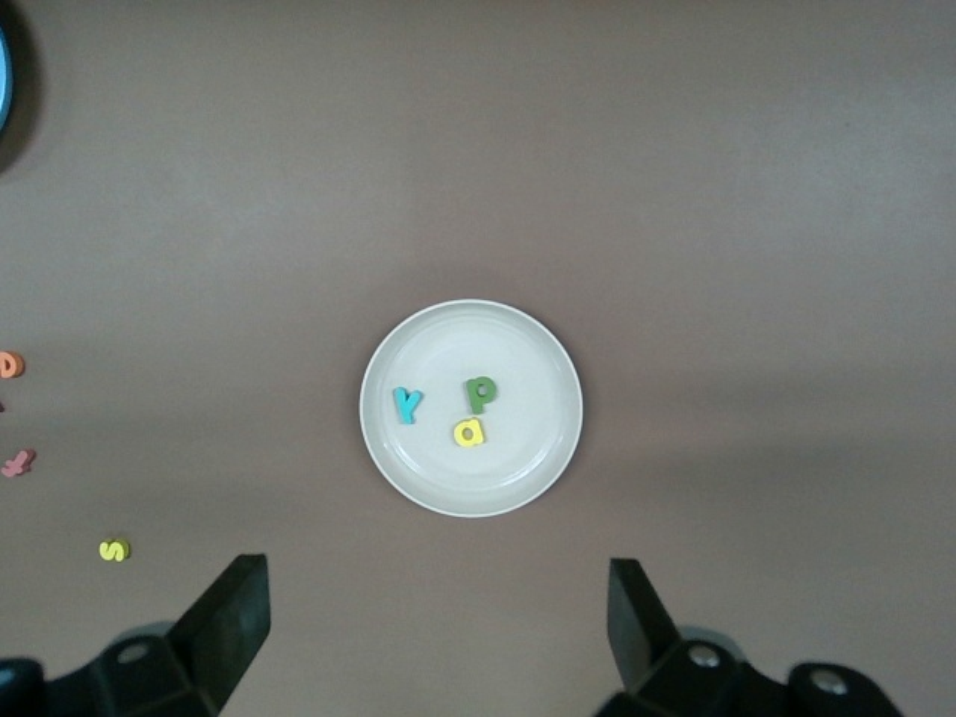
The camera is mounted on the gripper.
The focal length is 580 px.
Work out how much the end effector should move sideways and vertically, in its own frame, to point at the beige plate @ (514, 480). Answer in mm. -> right 45 mm, down 93 mm
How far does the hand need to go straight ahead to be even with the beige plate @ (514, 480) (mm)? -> approx. 362 mm
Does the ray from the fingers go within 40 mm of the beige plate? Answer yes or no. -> no
